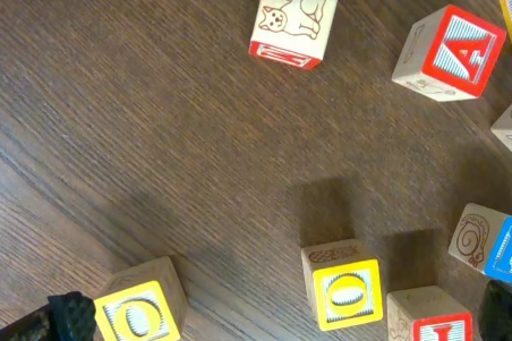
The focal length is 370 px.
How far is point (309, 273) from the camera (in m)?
0.17
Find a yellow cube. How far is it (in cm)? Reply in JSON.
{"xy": [341, 275], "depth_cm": 16.5}
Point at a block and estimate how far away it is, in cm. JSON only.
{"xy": [450, 54], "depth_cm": 15.8}
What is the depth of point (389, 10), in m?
0.18
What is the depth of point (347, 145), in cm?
19.1
